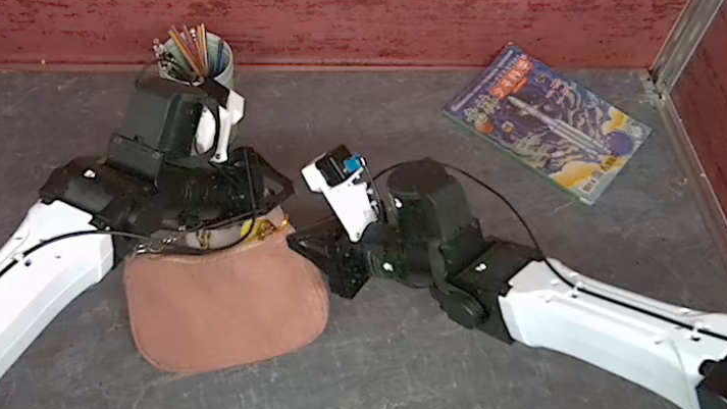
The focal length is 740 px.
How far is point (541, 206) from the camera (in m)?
1.073
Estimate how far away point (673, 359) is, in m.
0.494
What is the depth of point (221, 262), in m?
0.871
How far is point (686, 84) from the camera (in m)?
1.228
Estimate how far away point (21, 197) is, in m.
1.071
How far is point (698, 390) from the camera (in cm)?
46.1
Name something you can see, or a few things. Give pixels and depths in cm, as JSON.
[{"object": "colourful comic book", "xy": [514, 101], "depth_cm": 118.6}]
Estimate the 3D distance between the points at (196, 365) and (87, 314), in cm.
17.1
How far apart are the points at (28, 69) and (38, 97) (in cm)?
6.4
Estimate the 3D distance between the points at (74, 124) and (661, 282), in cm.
88.0
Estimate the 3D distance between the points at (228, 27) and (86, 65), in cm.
26.4
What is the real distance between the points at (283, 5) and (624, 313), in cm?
75.9
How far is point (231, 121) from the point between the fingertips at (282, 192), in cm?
10.2
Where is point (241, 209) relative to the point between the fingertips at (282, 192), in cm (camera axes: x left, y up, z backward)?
4.0, -0.9, 9.8
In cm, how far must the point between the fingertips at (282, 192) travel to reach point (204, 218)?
12.8
